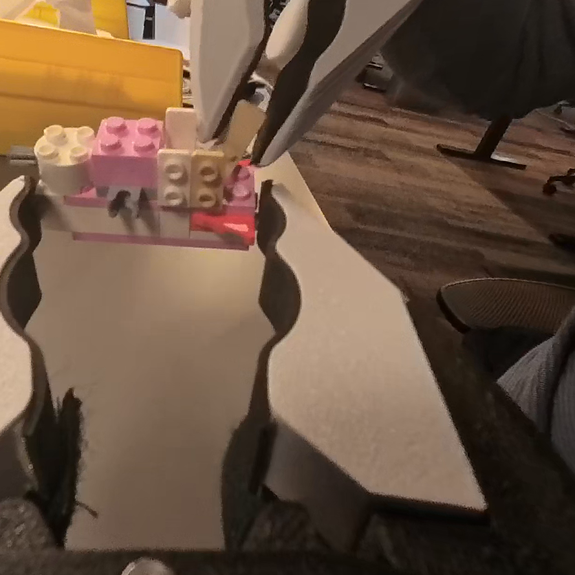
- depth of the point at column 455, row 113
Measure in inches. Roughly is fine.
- 175 in
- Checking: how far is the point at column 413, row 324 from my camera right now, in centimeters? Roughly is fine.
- 10 cm
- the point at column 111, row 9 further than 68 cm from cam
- nope
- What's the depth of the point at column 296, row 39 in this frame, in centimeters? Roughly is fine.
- 16 cm
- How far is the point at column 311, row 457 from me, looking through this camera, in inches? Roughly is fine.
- 3 in
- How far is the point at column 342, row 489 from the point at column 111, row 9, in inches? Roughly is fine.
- 21 in
